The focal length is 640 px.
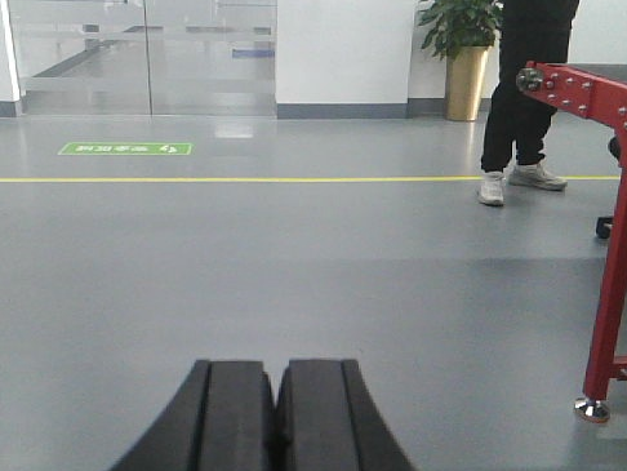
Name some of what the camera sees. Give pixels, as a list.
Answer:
- person (530, 54)

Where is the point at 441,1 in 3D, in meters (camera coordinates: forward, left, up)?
(4.367, -0.861, 1.579)

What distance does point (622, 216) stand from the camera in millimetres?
1477

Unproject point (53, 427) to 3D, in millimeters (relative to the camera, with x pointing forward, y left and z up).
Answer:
(1477, 613, -454)

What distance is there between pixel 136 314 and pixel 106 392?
0.396 metres

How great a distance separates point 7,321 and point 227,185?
1.463 m

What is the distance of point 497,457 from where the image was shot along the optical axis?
4.866 feet

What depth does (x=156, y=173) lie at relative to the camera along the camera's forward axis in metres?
3.315

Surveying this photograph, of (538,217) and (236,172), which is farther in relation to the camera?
(236,172)

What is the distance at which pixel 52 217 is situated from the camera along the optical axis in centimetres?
267.4

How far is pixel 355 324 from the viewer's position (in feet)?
6.481

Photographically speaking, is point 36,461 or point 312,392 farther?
point 36,461

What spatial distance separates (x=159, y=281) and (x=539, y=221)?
166.2 cm

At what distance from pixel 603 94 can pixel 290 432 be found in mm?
1647

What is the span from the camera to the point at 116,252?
2372 millimetres

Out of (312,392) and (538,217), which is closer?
(312,392)

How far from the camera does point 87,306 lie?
1998mm

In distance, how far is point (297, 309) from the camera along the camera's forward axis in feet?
6.703
